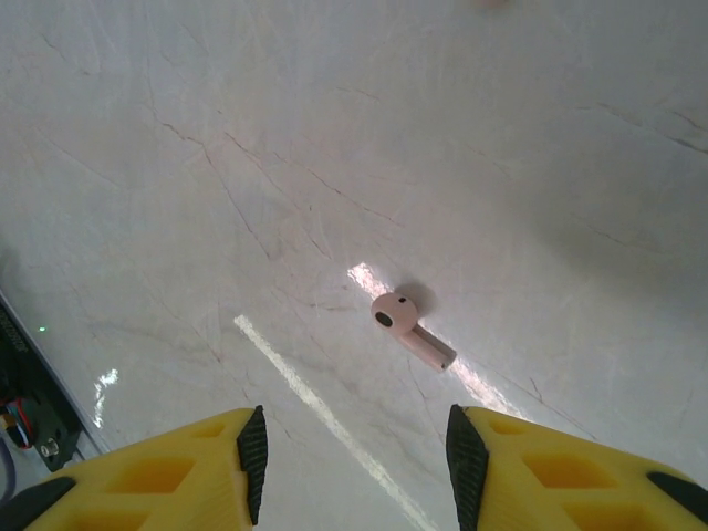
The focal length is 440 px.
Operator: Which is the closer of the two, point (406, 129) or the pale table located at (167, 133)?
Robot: point (406, 129)
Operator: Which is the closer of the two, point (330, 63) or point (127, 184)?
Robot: point (330, 63)
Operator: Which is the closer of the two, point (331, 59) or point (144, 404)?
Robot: point (331, 59)
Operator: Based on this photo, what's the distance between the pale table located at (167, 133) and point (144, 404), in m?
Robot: Roughly 0.163 m.
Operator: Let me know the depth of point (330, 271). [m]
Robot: 0.167 m.
